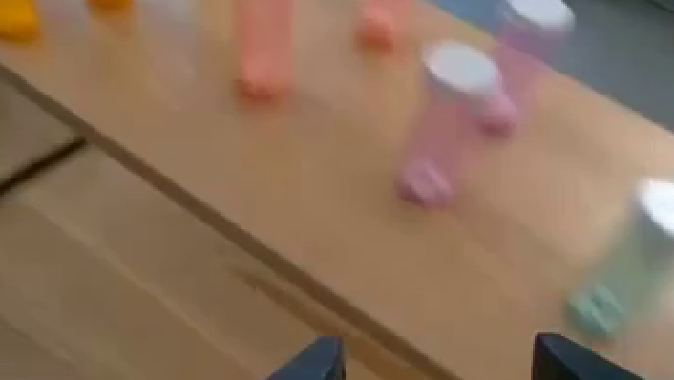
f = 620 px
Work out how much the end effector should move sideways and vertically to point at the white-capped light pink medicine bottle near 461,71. That's 0.014 m right and 0.039 m up.
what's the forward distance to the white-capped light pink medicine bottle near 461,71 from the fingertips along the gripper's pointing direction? That'd be 0.128 m.
